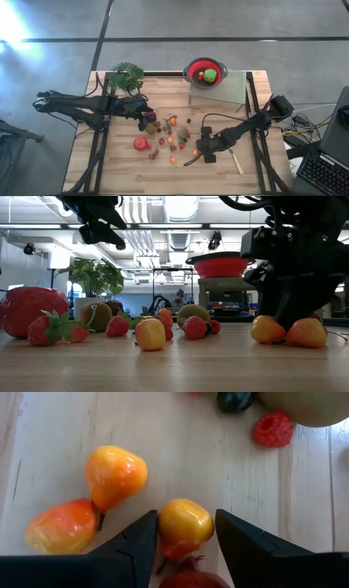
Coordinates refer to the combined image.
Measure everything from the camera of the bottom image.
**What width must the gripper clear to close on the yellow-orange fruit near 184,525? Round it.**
around 3 cm

